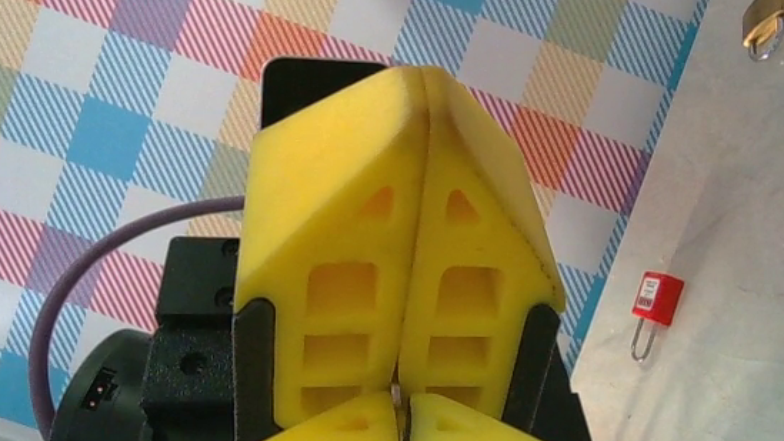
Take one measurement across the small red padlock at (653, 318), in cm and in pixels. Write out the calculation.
Actual span ~ 3.5 cm
Edge pixels: (633, 311), (670, 324)
Span in the image = sqrt((670 - 633)**2 + (324 - 311)**2) = 39 px
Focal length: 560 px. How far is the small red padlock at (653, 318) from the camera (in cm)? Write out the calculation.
Distance = focal length * actual span / span in the image = 560 * 3.5 / 39 = 50.3 cm
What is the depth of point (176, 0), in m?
0.71
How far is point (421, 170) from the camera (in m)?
0.07
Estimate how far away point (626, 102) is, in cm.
72.6
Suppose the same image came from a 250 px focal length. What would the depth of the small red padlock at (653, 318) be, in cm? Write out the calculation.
Distance = focal length * actual span / span in the image = 250 * 3.5 / 39 = 22.4 cm
